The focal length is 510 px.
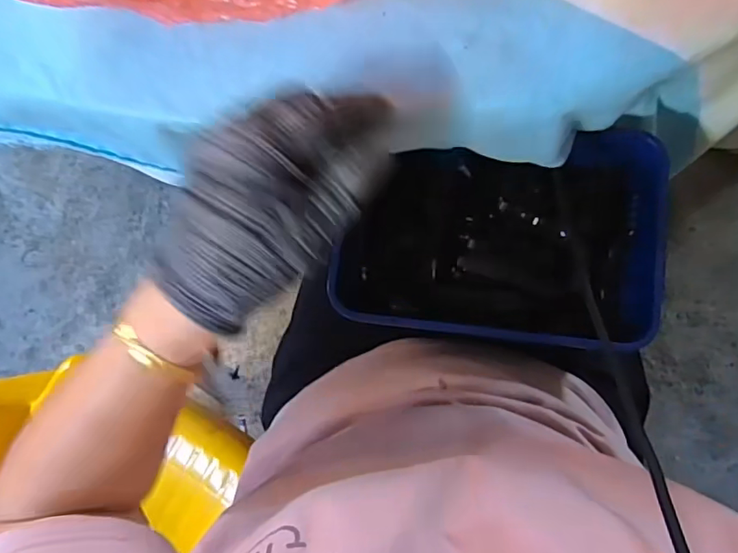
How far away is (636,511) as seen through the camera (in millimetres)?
227

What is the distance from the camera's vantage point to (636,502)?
9.18 inches

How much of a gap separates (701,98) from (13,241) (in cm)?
133.1

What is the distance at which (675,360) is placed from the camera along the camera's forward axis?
986mm

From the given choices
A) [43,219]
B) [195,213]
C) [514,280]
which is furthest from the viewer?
[43,219]

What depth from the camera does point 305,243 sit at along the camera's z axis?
0.748ft

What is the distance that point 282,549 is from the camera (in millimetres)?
218

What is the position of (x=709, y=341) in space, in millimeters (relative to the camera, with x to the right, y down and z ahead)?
(687, 132, 982)

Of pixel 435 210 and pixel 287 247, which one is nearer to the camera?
pixel 287 247

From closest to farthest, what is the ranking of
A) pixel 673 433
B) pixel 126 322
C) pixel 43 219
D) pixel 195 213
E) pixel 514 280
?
pixel 195 213
pixel 126 322
pixel 514 280
pixel 673 433
pixel 43 219

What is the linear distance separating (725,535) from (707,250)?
0.933m

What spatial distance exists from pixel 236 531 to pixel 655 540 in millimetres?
210

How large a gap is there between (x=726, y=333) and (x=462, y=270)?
2.901 ft

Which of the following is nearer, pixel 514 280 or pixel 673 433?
pixel 514 280

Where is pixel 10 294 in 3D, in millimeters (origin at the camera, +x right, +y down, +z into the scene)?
(-812, 50, 1238)

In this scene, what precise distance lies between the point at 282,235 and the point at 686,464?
43.25 inches

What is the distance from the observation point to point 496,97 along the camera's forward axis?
27.5 cm

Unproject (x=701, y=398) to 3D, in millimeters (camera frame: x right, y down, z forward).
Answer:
(681, 251, 984)

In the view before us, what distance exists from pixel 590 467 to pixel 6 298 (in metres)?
1.354

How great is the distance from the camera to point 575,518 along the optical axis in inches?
8.78

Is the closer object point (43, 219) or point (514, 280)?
point (514, 280)

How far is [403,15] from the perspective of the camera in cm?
28.0

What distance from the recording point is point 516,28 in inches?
10.65
